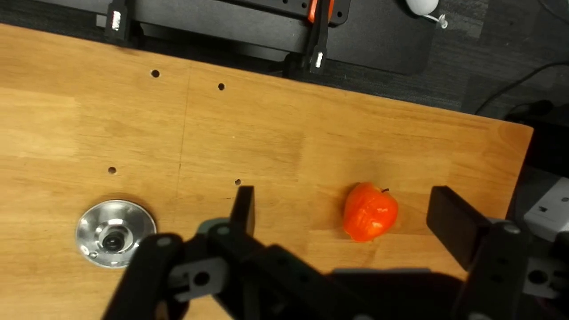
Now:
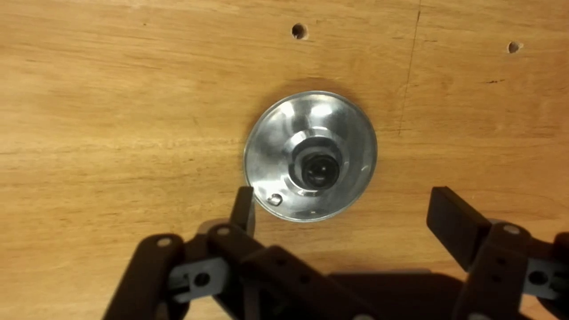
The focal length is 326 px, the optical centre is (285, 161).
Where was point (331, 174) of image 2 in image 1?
[119, 244]
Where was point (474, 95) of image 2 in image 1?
[217, 204]
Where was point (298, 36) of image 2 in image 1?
[112, 172]
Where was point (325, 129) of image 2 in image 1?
[122, 220]
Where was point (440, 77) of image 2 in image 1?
[196, 195]
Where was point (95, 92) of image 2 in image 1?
out of view
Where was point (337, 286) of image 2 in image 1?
on the gripper
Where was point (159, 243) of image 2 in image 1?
on the gripper
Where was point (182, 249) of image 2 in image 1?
on the gripper
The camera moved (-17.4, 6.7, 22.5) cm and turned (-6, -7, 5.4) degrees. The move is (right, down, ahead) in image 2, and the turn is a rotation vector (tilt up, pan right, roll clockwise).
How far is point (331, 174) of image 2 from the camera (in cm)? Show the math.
Same point in image 1: (119, 244)
Lens distortion: small
Corrected for the turn = (119, 244) rotated by (6, 7, -5.4) degrees = (176, 218)
Parallax in x = 176 - 331 = -155 px
Pixels from centre = 176 - 285 = -109 px
Depth = (focal length * move right - pixels from centre * move ahead) / parallax = (326 * (-17.4) - (-109) * 22.5) / (-155) = (-5672.4 - (-2452.5)) / (-155) = -3219.9 / (-155) = 20.8 cm
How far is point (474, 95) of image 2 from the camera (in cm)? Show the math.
Same point in image 1: (217, 204)
Lens distortion: small
Corrected for the turn = (217, 204) rotated by (6, 7, -5.4) degrees = (261, 173)
Parallax in x = 261 - 474 = -213 px
Pixels from centre = 261 - 285 = -24 px
Depth = (focal length * move right - pixels from centre * move ahead) / parallax = (326 * (-17.4) - (-24) * 22.5) / (-213) = (-5672.4 - (-540)) / (-213) = -5132.4 / (-213) = 24.1 cm
